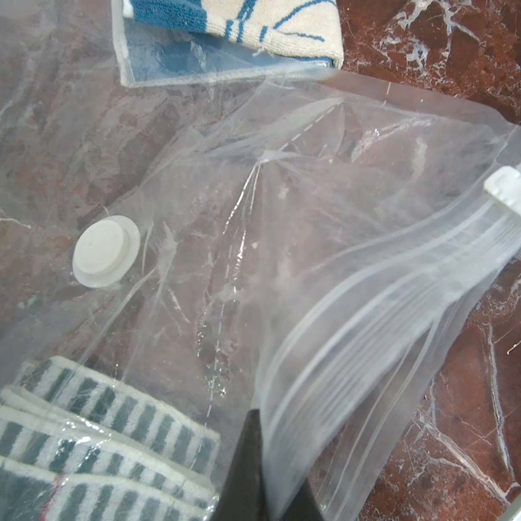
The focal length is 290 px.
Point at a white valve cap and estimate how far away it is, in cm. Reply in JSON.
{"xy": [106, 248], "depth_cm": 23.0}
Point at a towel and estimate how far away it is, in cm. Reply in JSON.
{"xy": [179, 40], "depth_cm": 25.5}
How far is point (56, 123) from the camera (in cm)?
24.4
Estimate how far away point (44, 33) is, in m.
0.251
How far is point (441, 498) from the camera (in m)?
0.237
